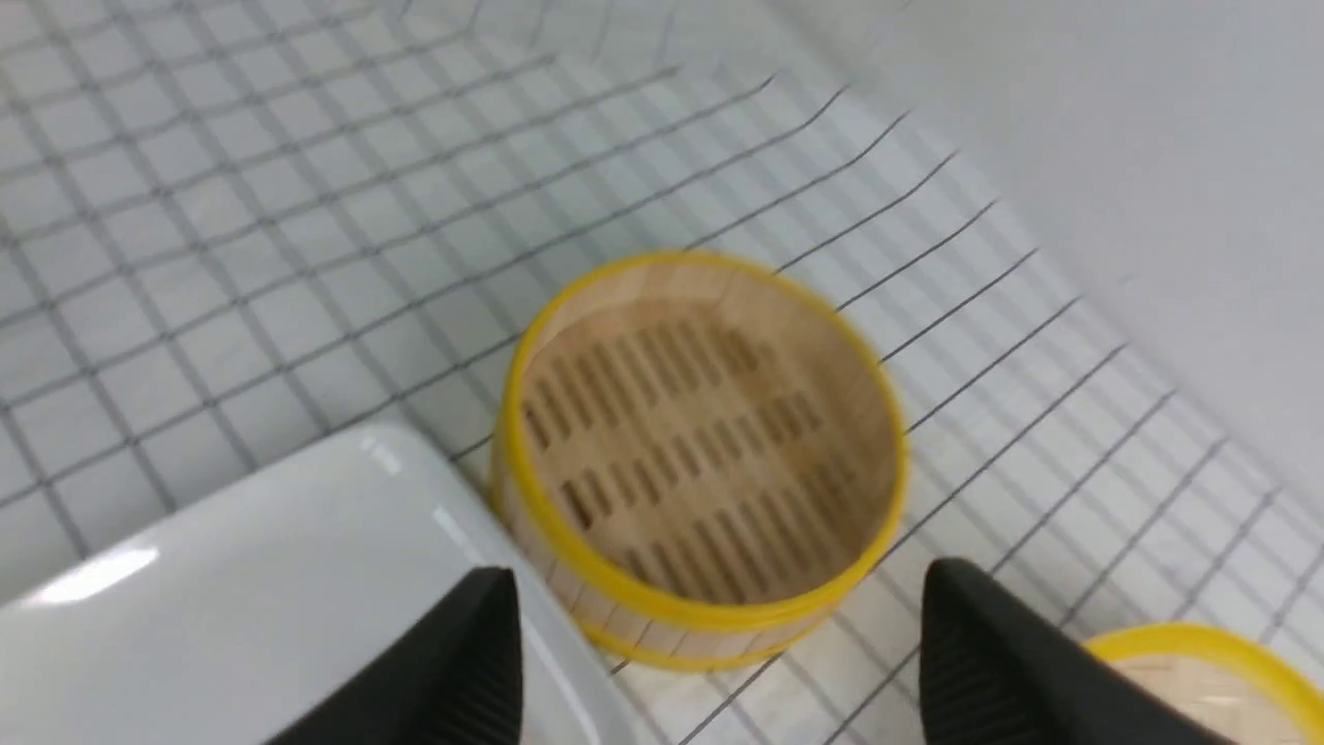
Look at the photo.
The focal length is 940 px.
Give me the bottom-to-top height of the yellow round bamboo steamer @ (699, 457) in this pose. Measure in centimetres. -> 6.3
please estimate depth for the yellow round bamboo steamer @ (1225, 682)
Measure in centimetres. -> 47.6
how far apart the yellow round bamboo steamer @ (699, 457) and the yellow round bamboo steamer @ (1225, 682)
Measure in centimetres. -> 29.0
